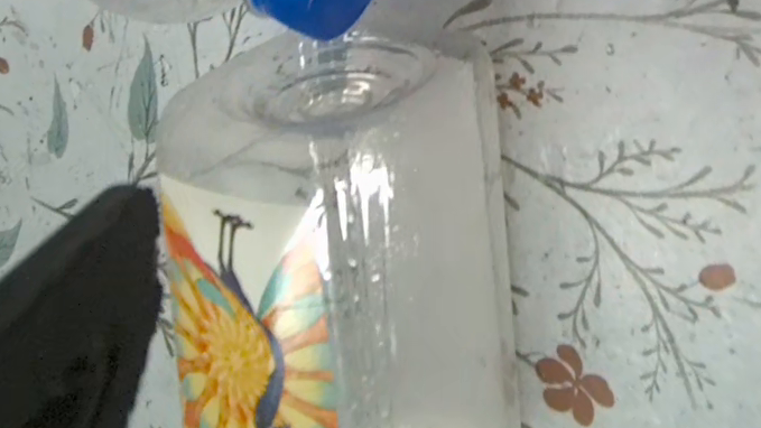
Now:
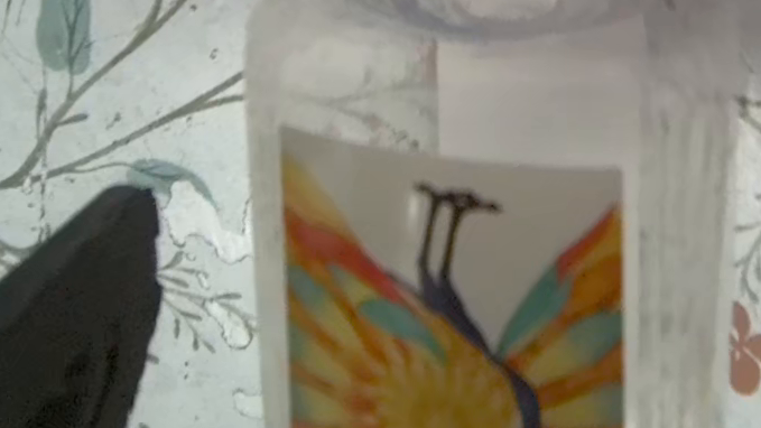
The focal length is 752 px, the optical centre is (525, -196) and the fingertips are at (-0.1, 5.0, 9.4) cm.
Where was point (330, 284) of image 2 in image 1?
[183, 269]
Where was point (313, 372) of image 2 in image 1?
[181, 324]
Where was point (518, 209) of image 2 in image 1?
[261, 227]
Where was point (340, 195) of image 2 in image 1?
[185, 216]
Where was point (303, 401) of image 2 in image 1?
[179, 344]
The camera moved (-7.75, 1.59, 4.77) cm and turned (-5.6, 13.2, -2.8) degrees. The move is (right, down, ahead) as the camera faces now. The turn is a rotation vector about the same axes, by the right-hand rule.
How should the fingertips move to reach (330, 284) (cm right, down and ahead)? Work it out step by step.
In image 1: (183, 269)
Lens distortion: small
Corrected for the turn = (183, 269) rotated by (5.6, -13.2, 2.8) degrees = (-51, 209)
Parallax in x = -51 − 330 = -381 px
Pixels from centre = -51 − 525 = -576 px
Depth = (focal length × move right − pixels from centre × move ahead) / parallax = (752 × (-7.75) − (-576) × 4.77) / (-381) = (-5828 − (-2747.52)) / (-381) = -3080.48 / (-381) = 8.1 cm
Right of the camera ≈ -2.1 cm
Down from the camera ≈ 4.8 cm
Offset = (right, down, depth) − fingertips = (-2.1, 4.8, 8.1) − (-0.1, 5.0, 9.4) = (-2.0, -0.2, -1.3) cm
Would the fingertips close on that exact spot? maybe
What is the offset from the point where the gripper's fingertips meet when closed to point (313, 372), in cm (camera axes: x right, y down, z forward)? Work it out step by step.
In image 1: (181, 324)
Lens distortion: small
Corrected for the turn = (181, 324) rotated by (5.6, -13.2, 2.8) degrees = (-53, 265)
Parallax in x = -53 − 313 = -366 px
Pixels from centre = -53 − 525 = -578 px
Depth = (focal length × move right − pixels from centre × move ahead) / parallax = (752 × (-7.75) − (-578) × 4.77) / (-366) = (-5828 − (-2757.06)) / (-366) = -3070.94 / (-366) = 8.4 cm
Right of the camera ≈ -2.4 cm
Down from the camera ≈ 6.0 cm
Offset = (right, down, depth) − fingertips = (-2.4, 6.0, 8.4) − (-0.1, 5.0, 9.4) = (-2.3, 1.0, -1.0) cm
Would the fingertips close on that exact spot? maybe
